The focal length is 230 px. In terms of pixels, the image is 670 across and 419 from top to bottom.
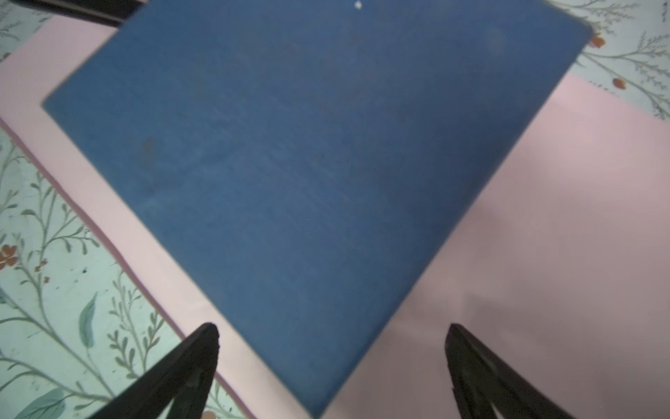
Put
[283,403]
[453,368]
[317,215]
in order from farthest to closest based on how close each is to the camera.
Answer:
[283,403] → [453,368] → [317,215]

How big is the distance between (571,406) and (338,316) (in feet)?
0.457

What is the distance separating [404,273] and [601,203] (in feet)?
0.488

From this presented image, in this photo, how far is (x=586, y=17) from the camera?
0.156 meters

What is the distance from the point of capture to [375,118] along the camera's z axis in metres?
0.075

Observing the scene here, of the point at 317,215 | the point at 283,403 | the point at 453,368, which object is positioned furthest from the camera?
the point at 283,403

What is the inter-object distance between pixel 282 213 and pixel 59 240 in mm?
185

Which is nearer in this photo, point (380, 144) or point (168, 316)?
point (380, 144)

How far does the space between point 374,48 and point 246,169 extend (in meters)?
0.058

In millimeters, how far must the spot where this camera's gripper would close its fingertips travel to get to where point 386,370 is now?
48

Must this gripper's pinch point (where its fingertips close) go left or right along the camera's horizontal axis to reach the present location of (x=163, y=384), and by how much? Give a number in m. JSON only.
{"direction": "left", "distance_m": 0.049}

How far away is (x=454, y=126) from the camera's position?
0.072 metres

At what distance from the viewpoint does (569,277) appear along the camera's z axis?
12.4 cm

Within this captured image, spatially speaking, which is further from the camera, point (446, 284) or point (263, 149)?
point (446, 284)

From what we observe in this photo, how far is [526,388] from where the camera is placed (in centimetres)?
6.4

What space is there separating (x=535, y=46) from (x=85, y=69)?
0.523 feet

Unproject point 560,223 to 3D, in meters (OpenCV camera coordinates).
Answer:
(0.127, 0.010, 0.130)

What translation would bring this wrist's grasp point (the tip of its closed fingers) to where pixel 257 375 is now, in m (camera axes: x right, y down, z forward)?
(-0.041, 0.035, 0.031)

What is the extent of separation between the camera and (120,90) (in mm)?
86

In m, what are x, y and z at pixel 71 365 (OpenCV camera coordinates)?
(-0.151, 0.087, 0.136)

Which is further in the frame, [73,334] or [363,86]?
[73,334]

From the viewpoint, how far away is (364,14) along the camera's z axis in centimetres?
8.4

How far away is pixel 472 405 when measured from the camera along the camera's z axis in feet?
0.264

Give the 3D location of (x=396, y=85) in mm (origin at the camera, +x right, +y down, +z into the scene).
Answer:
(21, -37, 77)

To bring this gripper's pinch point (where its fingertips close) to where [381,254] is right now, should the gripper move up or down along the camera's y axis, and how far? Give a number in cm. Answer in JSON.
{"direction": "up", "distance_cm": 3.8}

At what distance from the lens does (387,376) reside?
121 mm

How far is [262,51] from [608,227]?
0.191 metres
